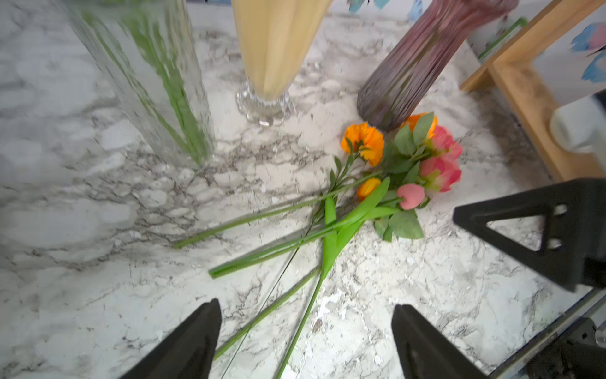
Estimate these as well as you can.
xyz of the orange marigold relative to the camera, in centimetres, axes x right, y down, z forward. (10.0, -7.8, 35.1)
